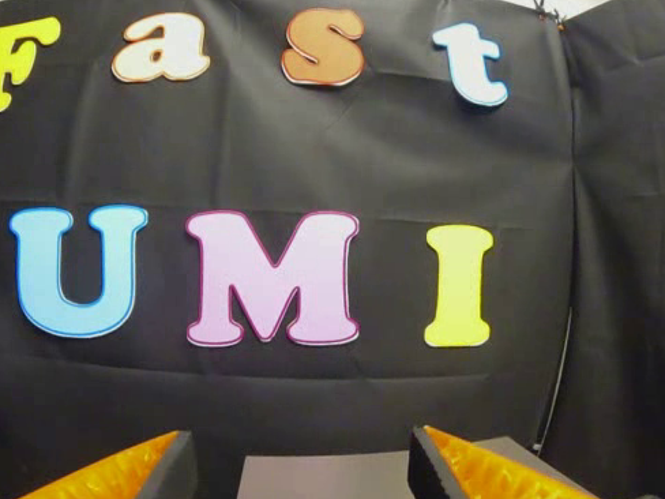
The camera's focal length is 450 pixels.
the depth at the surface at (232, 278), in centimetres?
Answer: 91.5 cm.
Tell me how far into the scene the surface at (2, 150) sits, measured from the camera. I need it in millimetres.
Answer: 851 mm.
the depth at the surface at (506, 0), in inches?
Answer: 44.5 in.
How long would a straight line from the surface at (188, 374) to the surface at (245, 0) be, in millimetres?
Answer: 1061 mm.
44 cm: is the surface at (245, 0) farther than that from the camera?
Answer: Yes.
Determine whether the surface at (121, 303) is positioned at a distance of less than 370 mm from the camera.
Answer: No.
